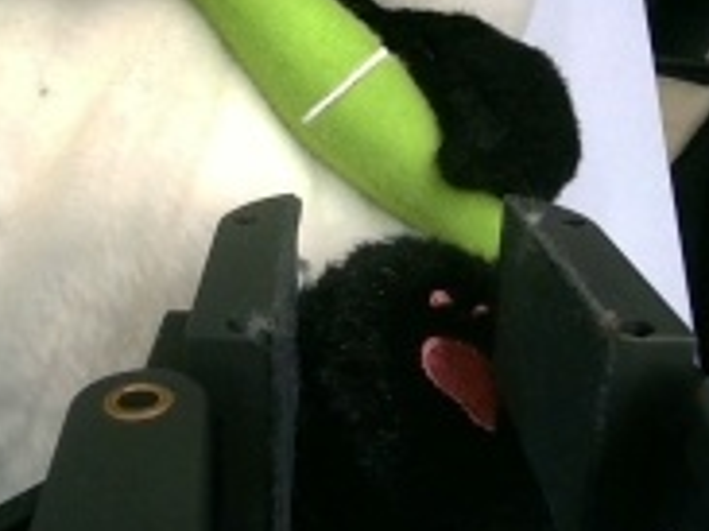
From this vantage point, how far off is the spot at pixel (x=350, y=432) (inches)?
Estimated at 4.7 in.
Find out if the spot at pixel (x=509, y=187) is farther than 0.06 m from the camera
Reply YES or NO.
YES.
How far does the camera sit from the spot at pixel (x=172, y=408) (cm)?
Close to 6.8 cm.
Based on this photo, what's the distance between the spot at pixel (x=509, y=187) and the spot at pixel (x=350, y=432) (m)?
Somewhere around 0.044 m.
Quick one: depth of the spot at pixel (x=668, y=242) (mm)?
245 mm or so.
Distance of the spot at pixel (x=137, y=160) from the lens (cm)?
I'd say 12.1 cm.
